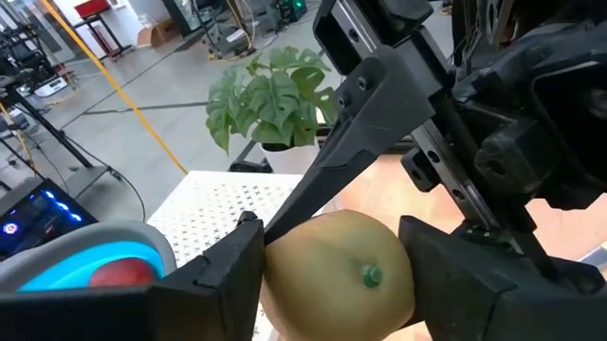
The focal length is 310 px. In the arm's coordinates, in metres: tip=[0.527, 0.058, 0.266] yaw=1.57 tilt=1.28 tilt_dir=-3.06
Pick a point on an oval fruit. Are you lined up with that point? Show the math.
Oval fruit: at (337, 276)
Where the gripper would land if it went straight down: (334, 227)
Error right in the image ≈ 0.001 m
Error up in the image ≈ -0.027 m
Image right, in the arm's axes = (cos(yaw), sin(yaw)) = (cos(1.57), sin(1.57)) = (0.001, 1.000)
Image up, in the arm's axes = (-sin(yaw), cos(yaw)) = (-1.000, 0.001)
Move = error right * image right + error up * image up = 0.001 * (0.001, 1.000) + (-0.027) * (-1.000, 0.001) = (0.027, 0.001) m
New position = tip + move = (0.527, 0.058) + (0.027, 0.001) = (0.554, 0.059) m
Distance to move = sqrt(0.027^2 + 0.001^2) = 0.027 m
Lined up (within 0.02 m)? 0.027 >= 0.02, so no
